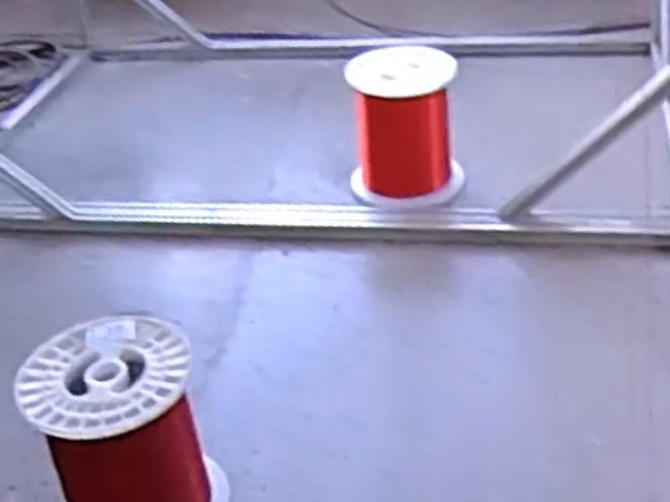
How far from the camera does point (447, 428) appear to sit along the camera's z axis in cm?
131.8

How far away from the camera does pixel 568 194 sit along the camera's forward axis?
1629mm

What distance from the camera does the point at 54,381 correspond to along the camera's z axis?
1.104 m

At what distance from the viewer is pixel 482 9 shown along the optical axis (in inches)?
107.60

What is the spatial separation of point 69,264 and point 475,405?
0.756 m

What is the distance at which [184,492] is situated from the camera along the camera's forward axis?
45.39 inches

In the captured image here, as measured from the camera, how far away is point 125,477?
3.630 feet

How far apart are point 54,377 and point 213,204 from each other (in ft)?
2.477

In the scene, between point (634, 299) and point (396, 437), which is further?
point (634, 299)

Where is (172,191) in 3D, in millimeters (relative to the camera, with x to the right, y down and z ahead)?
(-309, -114, 1881)

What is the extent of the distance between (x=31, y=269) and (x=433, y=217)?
2.327 ft

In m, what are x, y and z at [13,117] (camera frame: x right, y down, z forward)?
(-0.699, -0.292, 2.155)

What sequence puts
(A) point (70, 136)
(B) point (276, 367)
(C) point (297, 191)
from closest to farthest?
(B) point (276, 367), (C) point (297, 191), (A) point (70, 136)

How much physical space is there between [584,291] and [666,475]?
1.290ft

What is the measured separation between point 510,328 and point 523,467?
305 millimetres

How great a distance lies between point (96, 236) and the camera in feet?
5.717

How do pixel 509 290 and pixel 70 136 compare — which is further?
pixel 70 136

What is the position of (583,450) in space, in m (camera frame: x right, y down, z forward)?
(0.312, 0.250, 1.237)

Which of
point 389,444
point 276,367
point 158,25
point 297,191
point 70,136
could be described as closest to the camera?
point 389,444

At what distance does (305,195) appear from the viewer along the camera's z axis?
6.092 ft

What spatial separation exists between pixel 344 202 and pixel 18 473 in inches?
31.39

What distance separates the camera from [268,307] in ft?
5.167

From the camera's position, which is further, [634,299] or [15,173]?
[15,173]
